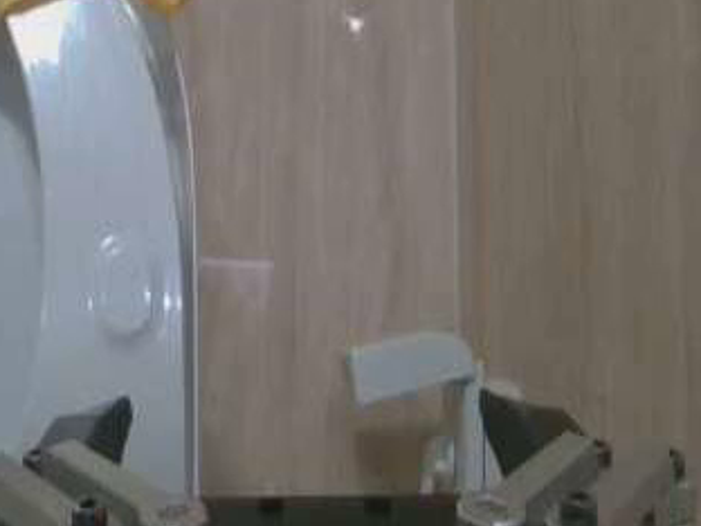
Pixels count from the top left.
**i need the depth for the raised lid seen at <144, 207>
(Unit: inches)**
Somewhere near 16.2 in.

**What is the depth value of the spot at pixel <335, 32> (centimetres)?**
Approximately 81.5 cm.

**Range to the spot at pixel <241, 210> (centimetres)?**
I'd say 77.1 cm.

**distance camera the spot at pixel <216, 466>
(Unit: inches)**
Maybe 29.2 in.

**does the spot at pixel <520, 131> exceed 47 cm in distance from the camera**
yes

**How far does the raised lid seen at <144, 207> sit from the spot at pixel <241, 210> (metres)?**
That's roughly 0.359 m.

